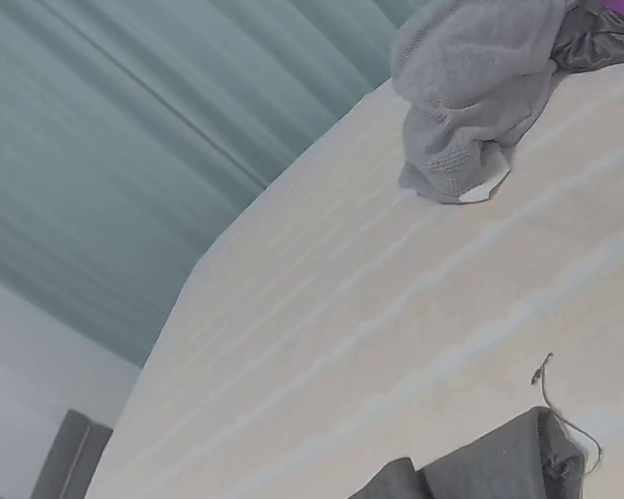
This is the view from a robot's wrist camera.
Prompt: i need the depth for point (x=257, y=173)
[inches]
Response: 67.6in, roughly.

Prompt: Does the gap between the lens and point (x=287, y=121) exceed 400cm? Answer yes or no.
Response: no

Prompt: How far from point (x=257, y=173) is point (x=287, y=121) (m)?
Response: I get 0.261m.

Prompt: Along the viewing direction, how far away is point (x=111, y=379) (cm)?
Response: 239.1cm or so.

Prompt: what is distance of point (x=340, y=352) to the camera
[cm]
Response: 29.6cm.

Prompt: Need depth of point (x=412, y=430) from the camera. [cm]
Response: Estimated at 18.5cm.

